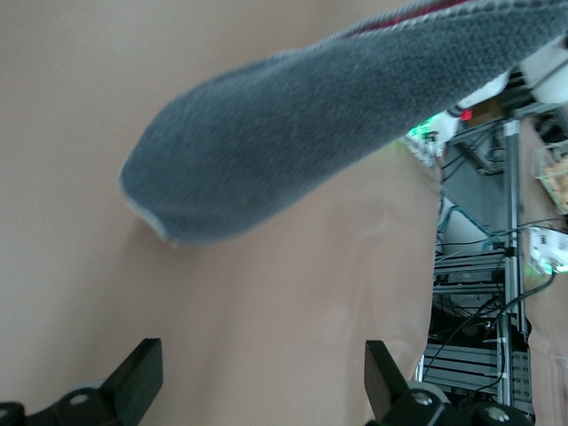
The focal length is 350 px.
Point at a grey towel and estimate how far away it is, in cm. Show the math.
Location: (338, 133)
Endpoints: (315, 45), (377, 148)
Apparent size = sqrt((377 - 315)**2 + (148 - 45)**2) = 120 px
Actual size ~ 7.4 cm
Distance from the camera = focal length * actual size / apparent size = 350 * 7.4 / 120 = 21.6 cm
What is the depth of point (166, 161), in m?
0.27
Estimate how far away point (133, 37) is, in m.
0.53
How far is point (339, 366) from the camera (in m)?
0.65
